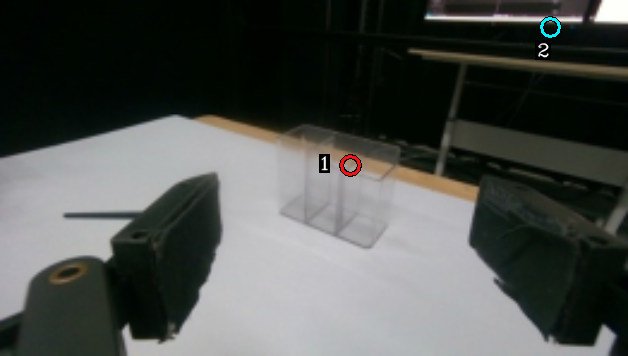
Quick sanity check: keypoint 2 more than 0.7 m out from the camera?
Yes
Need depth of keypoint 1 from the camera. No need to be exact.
In this image, the depth of keypoint 1 is roughly 0.38 m.
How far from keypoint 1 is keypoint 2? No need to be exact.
Straight-line distance, keypoint 2 to keypoint 1: 1.46 m.
